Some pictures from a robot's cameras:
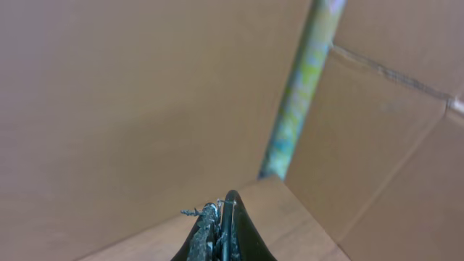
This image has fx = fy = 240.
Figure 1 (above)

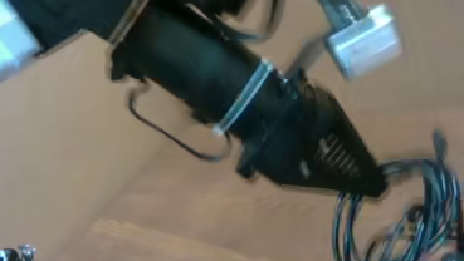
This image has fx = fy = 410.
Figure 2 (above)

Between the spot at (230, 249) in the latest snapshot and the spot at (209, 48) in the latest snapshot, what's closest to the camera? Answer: the spot at (209, 48) in the latest snapshot
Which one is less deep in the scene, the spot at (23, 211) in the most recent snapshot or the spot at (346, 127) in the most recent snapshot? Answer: the spot at (346, 127) in the most recent snapshot
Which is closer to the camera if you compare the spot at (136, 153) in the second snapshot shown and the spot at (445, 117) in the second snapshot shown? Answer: the spot at (445, 117) in the second snapshot shown
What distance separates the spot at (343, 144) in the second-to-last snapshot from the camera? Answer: 0.505 meters
